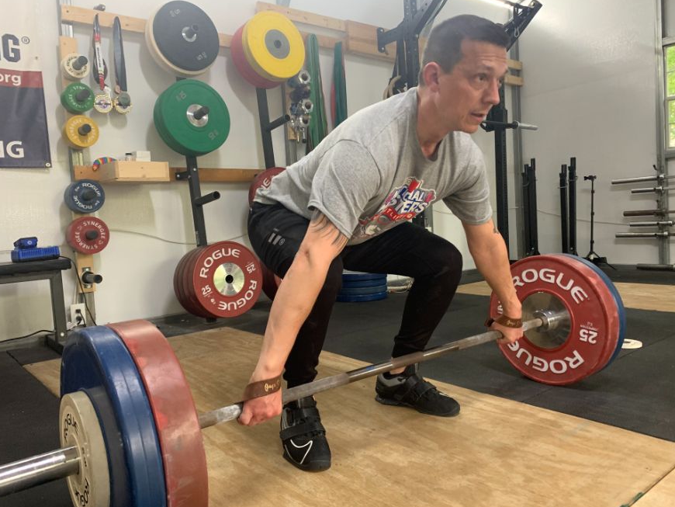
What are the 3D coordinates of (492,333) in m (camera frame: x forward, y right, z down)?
(1.45, 0.43, 0.22)

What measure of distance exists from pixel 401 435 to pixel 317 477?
11.6 inches

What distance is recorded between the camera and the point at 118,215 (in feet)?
10.4

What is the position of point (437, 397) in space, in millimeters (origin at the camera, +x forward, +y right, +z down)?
(1495, 289, 416)

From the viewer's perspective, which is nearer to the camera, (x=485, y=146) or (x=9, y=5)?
(x=9, y=5)

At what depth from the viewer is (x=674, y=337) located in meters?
2.24

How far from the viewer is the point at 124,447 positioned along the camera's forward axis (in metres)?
0.72

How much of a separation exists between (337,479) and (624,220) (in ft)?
15.6

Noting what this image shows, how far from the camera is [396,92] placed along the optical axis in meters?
3.78

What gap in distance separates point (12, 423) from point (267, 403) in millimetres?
1140

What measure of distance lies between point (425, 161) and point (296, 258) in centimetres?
44

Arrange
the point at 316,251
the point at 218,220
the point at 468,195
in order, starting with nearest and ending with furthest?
1. the point at 316,251
2. the point at 468,195
3. the point at 218,220

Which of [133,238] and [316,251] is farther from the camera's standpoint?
[133,238]

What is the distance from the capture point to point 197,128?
3.17 m

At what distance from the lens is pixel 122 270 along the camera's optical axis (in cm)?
320

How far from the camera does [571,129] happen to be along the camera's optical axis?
5321 millimetres

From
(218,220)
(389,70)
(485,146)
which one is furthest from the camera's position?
(485,146)

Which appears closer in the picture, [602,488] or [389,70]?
[602,488]

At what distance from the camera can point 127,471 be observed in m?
0.72

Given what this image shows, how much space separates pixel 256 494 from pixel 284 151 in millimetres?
3072

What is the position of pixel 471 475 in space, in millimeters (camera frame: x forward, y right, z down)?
(1123, 290, 481)

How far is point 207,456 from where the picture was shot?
50.6 inches

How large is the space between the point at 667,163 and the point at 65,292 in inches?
195
